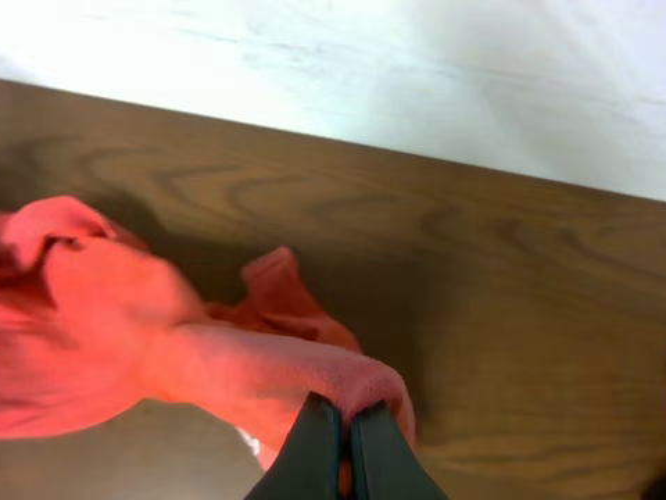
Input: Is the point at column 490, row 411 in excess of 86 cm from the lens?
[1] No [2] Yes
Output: [1] No
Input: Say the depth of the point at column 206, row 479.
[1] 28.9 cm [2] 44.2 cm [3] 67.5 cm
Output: [2] 44.2 cm
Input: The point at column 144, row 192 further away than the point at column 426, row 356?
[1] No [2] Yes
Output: [2] Yes
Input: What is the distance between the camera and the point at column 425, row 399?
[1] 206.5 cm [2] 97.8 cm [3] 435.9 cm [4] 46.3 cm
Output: [4] 46.3 cm
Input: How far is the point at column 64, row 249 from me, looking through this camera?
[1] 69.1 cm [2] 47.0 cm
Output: [2] 47.0 cm
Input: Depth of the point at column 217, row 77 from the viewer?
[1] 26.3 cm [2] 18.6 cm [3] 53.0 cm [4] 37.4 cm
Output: [3] 53.0 cm
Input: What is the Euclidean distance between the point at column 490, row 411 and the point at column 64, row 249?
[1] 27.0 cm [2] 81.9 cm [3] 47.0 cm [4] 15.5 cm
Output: [3] 47.0 cm
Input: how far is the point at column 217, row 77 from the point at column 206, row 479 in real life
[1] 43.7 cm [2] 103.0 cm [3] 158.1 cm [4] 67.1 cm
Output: [1] 43.7 cm
